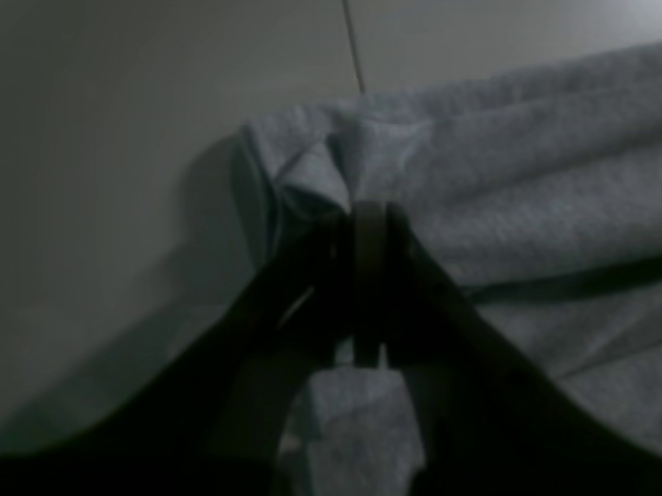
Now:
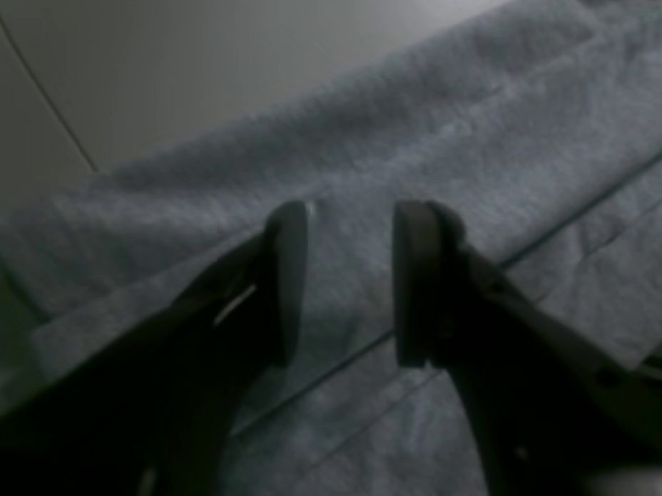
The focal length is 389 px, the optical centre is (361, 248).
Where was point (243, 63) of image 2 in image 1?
[547, 51]
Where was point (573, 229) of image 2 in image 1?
out of view
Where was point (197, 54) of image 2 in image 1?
[506, 28]
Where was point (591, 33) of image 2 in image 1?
out of view
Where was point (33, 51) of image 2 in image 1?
out of view
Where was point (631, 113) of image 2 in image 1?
out of view
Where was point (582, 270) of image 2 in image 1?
out of view
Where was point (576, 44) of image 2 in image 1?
out of view
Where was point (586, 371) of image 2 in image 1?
on the gripper
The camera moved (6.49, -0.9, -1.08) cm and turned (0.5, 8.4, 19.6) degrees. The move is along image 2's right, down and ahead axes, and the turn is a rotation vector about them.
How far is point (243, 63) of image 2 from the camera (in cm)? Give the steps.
Same point in image 1: (547, 51)
Lens distortion: small
With the camera's turn undone = (547, 51) rotated by (-0.5, -8.4, -19.6) degrees = (411, 25)
Shift in x = 411 − 243 = 168 px
Pixels from centre = 411 − 361 = 50 px
Depth = (focal length × move right − pixels from centre × move ahead) ÷ shift = (389 × 6.49 − 50 × (-1.08)) ÷ 168 = (2524.61 − (-54)) ÷ 168 = 2578.61 ÷ 168 = 15.3 cm
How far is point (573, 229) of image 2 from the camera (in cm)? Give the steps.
Same point in image 1: out of view, so can't triangulate
Depth by eye ≈ 18.6 cm
